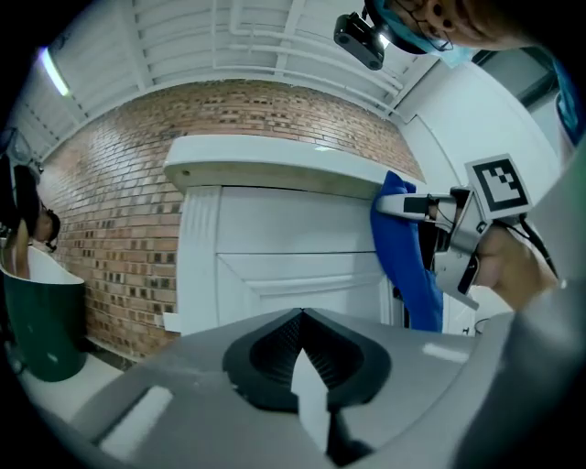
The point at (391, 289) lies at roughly 20 cm from the camera.
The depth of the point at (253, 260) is 16 cm.
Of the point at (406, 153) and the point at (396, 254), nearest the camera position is the point at (396, 254).
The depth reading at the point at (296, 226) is 18 cm.
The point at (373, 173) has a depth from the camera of 18 cm.
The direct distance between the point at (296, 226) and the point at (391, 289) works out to 19 cm.
